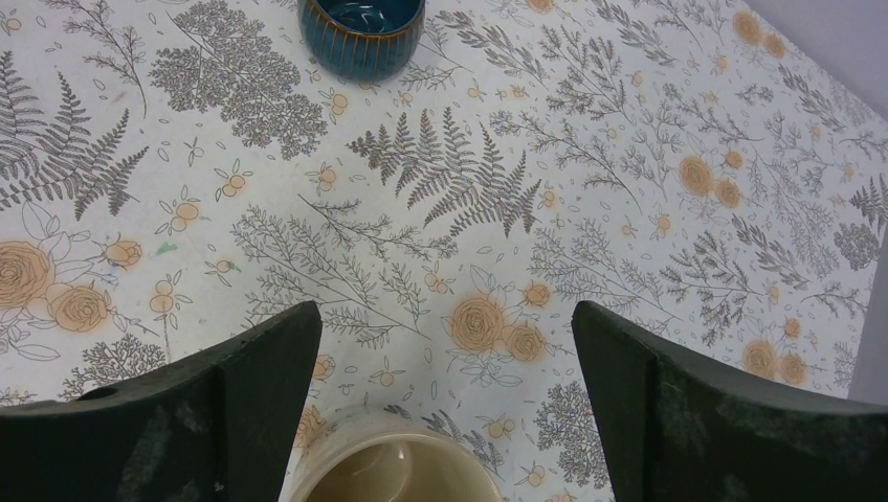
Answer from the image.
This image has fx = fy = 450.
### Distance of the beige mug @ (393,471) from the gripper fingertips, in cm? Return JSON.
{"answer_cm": 20.1}

